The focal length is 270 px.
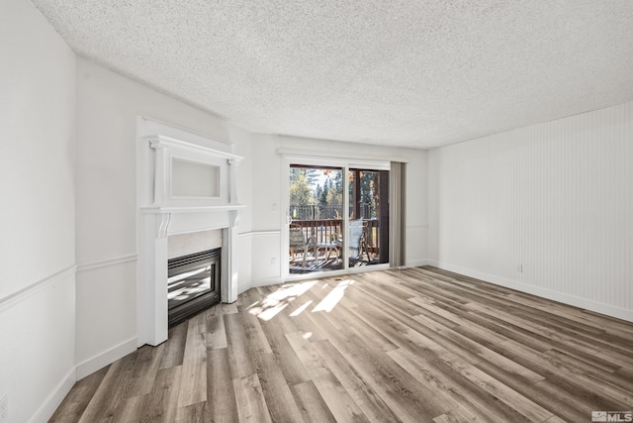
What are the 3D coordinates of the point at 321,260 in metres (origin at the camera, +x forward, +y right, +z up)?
(5.14, 0.10, -0.93)

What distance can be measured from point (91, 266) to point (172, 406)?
121cm

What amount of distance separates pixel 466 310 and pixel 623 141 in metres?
2.55

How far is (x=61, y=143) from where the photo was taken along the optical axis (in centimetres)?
177

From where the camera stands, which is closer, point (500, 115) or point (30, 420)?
point (30, 420)

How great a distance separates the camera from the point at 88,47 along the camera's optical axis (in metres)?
1.89

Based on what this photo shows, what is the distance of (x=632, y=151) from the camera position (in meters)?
2.91

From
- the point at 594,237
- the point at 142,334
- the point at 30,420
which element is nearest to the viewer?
the point at 30,420

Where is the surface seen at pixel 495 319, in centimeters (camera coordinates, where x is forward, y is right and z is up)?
(296, 198, -119)

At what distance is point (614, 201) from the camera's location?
3.05 metres

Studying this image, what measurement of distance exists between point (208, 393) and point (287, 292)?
6.93 ft

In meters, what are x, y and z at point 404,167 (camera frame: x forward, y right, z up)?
(5.30, 1.74, 0.86)

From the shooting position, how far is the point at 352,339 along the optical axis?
2.55 metres

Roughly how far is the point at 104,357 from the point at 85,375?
0.15m

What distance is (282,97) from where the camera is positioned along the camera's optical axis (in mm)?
2748

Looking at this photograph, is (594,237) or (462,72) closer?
(462,72)

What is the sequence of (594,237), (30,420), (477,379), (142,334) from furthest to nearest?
1. (594,237)
2. (142,334)
3. (477,379)
4. (30,420)

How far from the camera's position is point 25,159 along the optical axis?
1.42 metres

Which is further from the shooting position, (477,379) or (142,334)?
(142,334)

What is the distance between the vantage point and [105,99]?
216 cm

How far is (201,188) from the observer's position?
10.2ft

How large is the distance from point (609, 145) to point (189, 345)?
4.99 metres

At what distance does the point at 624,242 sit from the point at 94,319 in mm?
5266
